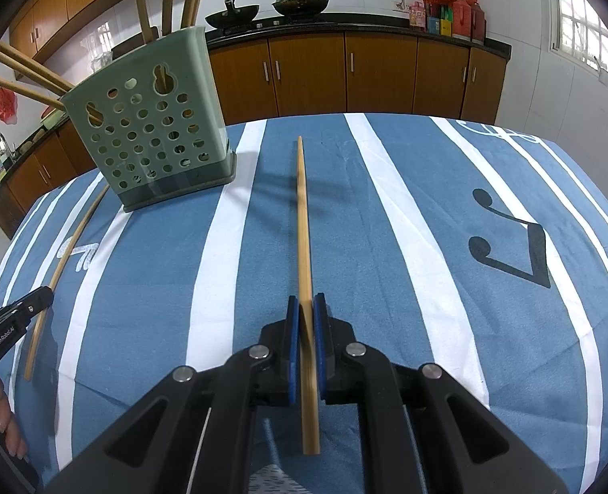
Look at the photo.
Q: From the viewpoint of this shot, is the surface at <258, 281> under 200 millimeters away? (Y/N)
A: Y
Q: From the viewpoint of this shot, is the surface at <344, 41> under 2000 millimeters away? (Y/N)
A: Y
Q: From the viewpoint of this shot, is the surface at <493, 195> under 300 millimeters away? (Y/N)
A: Y
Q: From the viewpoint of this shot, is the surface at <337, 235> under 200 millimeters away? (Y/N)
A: Y
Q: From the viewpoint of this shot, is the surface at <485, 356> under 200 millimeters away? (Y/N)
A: Y
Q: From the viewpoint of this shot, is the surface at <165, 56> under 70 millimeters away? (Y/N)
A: N
